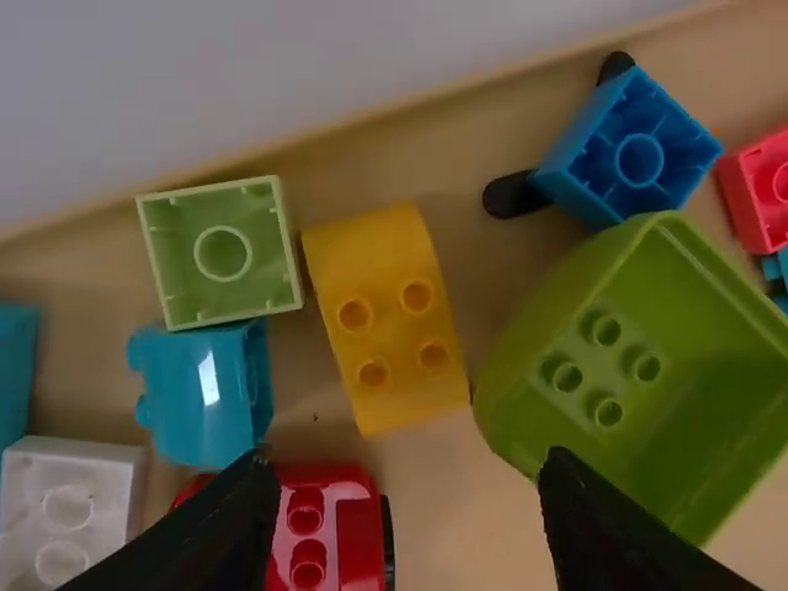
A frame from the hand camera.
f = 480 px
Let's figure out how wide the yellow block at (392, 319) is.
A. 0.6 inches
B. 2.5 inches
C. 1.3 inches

C.

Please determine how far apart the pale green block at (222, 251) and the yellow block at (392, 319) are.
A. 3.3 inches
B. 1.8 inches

B.

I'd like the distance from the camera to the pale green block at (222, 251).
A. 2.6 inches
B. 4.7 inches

B.

